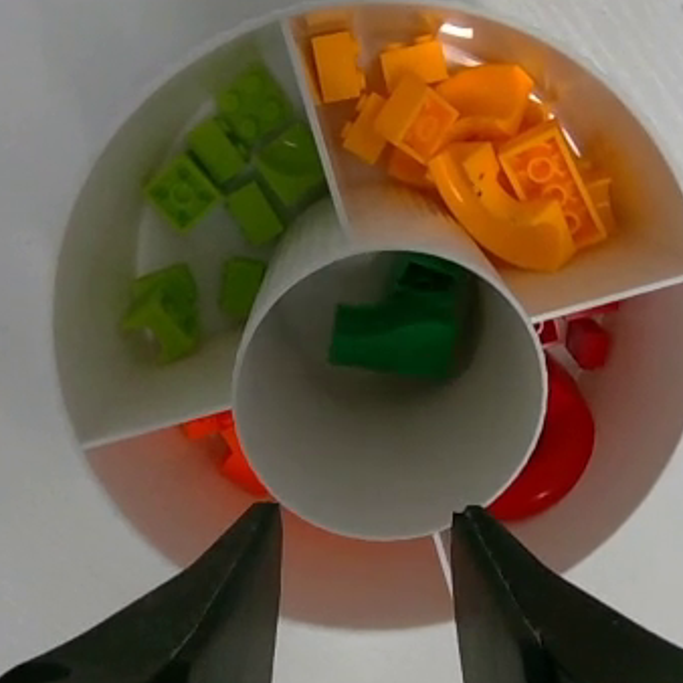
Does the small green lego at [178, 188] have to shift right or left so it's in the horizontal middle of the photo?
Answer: Right
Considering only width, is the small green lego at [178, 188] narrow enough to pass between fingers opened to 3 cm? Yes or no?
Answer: Yes
